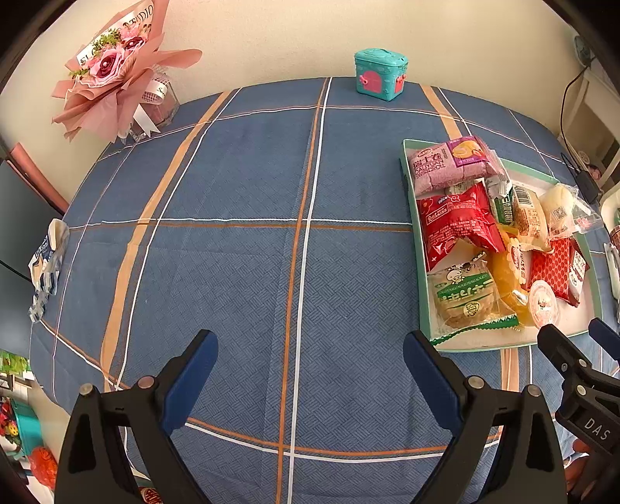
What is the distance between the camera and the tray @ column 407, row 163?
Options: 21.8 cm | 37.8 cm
21.8 cm
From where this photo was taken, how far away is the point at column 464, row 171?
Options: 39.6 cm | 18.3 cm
18.3 cm
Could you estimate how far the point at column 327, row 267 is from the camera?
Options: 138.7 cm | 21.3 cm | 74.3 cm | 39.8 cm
21.3 cm
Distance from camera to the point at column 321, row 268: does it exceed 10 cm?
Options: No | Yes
Yes
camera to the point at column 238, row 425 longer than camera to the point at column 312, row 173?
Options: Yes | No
No
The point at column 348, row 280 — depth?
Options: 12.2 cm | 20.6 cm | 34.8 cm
20.6 cm
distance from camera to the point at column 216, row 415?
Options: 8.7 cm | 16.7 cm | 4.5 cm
16.7 cm
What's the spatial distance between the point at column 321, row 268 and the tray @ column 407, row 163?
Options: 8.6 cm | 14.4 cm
14.4 cm
